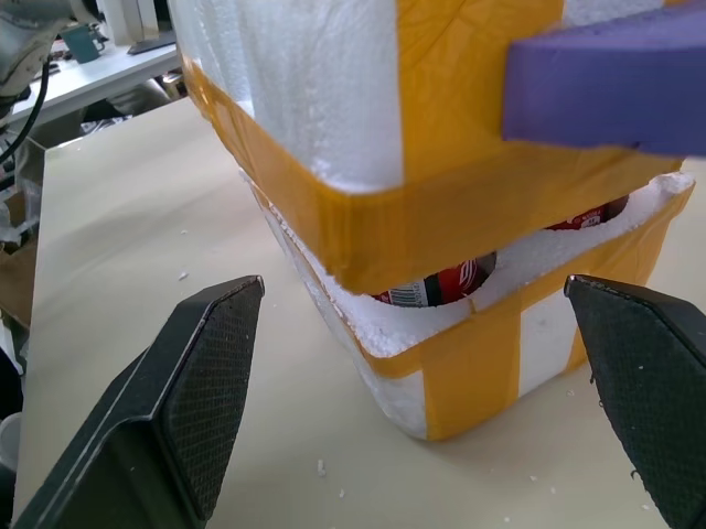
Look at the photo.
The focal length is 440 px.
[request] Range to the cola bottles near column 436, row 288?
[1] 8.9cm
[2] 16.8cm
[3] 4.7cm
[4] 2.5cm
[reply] 2
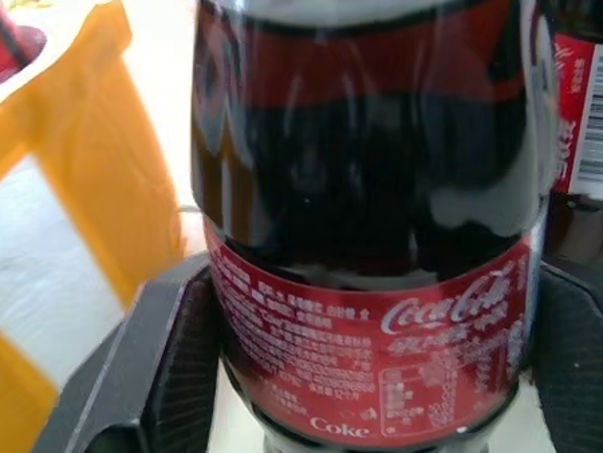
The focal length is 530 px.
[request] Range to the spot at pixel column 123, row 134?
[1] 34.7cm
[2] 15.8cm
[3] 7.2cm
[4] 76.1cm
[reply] 2
